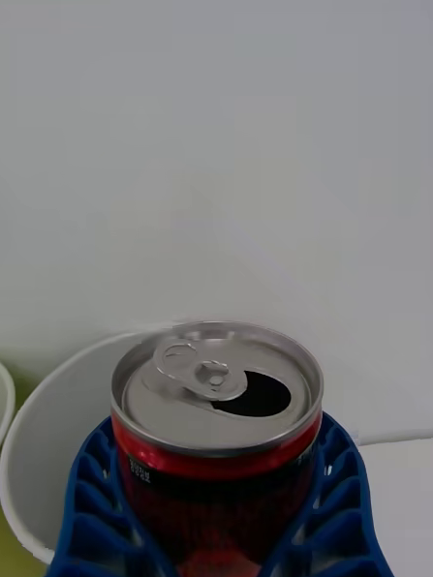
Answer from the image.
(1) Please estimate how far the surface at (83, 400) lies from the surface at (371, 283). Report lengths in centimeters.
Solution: 29.4
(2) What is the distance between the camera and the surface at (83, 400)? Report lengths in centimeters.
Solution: 36.0
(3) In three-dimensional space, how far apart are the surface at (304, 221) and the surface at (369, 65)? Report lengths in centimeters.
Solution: 12.0
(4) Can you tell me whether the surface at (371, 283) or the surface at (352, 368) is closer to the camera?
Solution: surface at (371, 283)
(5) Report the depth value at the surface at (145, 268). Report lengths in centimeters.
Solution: 33.7
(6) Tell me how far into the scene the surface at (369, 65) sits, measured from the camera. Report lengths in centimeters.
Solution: 26.0
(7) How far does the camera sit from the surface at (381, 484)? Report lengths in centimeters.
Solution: 45.9
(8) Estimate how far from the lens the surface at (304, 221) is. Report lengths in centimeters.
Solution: 32.0
